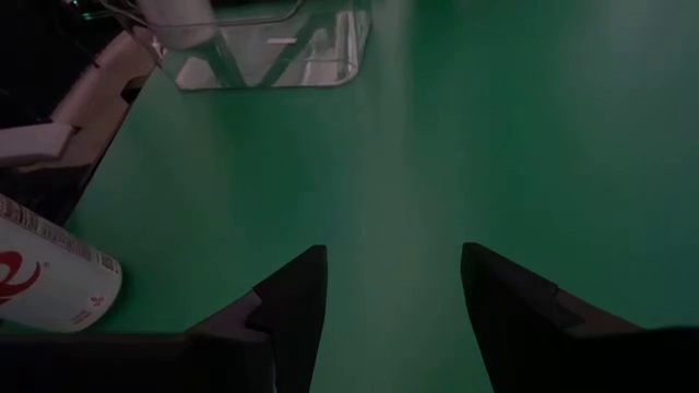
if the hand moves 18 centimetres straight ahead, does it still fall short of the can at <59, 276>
no
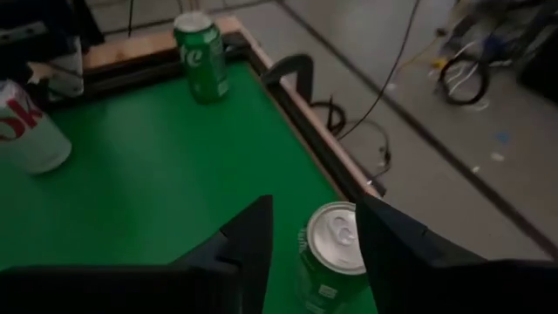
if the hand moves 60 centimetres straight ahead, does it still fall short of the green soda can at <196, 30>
no
